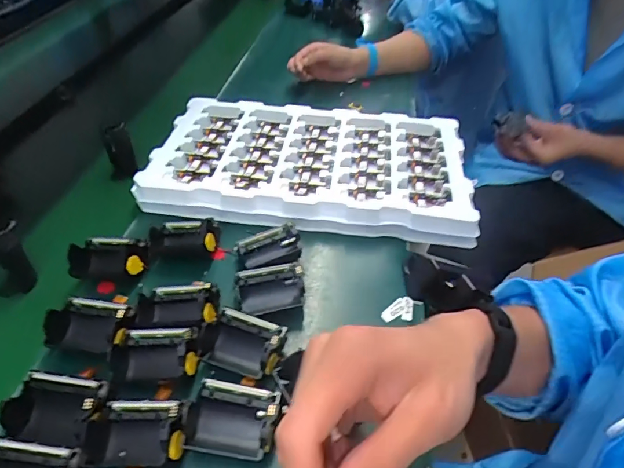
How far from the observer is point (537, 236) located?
2.796 ft

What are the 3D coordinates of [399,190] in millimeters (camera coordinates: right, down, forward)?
(109, -54, 540)

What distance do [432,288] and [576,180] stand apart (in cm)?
62.3

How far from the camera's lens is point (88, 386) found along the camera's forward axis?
358 millimetres

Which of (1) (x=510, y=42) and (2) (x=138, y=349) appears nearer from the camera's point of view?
(2) (x=138, y=349)

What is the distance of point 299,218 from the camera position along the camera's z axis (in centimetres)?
53.4

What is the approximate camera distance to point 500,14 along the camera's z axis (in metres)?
0.73

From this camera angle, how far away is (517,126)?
2.226 ft

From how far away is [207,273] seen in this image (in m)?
0.50

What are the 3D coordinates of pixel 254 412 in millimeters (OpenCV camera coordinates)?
(-48, 149, 361)

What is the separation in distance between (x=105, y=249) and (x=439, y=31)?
2.131 feet

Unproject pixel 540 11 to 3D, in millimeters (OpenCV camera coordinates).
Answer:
(367, -358, 693)

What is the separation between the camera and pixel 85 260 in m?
0.47

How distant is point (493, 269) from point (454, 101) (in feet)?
1.37

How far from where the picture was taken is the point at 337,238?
0.54 metres

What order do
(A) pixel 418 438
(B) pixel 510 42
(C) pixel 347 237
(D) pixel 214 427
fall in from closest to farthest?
(A) pixel 418 438, (D) pixel 214 427, (C) pixel 347 237, (B) pixel 510 42

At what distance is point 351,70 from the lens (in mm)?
783

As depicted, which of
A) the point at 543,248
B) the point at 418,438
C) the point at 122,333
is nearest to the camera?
the point at 418,438

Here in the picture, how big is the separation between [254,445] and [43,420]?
0.18 metres

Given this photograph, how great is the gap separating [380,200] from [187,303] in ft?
0.84

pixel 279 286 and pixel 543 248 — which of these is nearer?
pixel 279 286

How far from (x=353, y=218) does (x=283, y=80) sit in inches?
16.19
